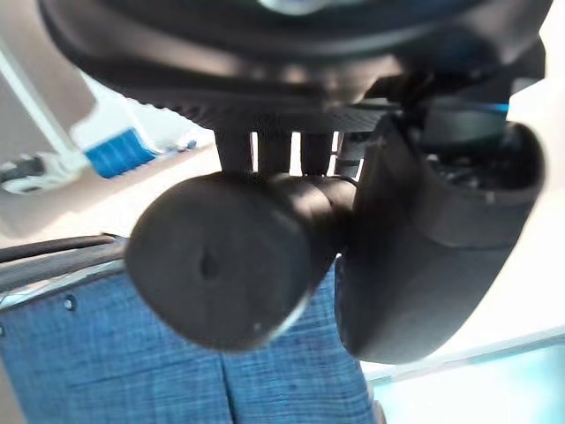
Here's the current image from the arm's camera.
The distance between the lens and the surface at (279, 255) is 48 mm.
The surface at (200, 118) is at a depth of 71 mm.
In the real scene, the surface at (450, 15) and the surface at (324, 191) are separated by 45 mm, point to point.
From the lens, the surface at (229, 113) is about 66 mm away.
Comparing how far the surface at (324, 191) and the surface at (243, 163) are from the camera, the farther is the surface at (243, 163).
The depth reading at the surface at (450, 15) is 40 mm.
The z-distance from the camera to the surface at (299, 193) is 61 mm.
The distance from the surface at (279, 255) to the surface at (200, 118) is 47 mm.
